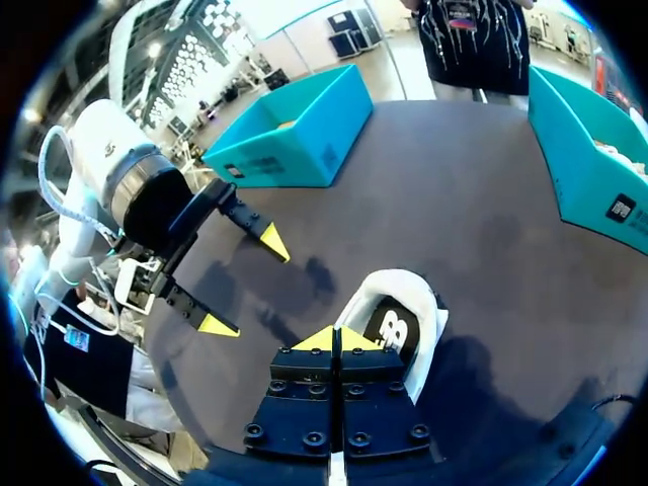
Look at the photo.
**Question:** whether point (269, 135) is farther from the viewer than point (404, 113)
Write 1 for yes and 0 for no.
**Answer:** 0

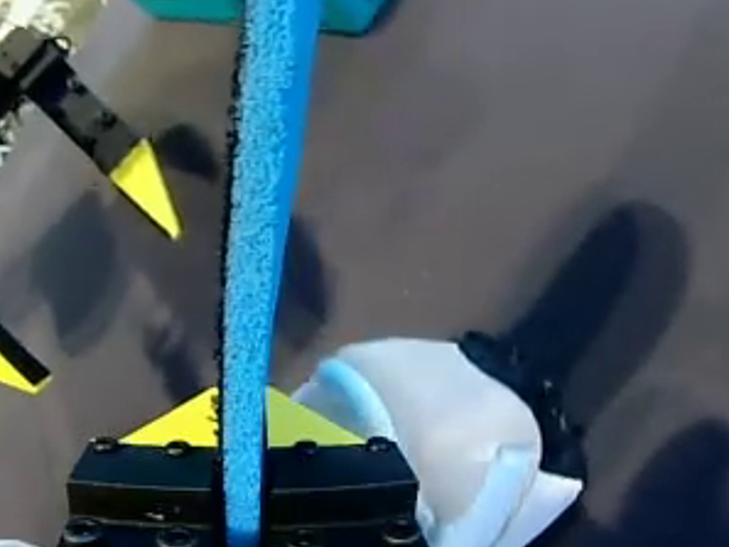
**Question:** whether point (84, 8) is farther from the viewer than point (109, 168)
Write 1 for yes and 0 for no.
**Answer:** 1

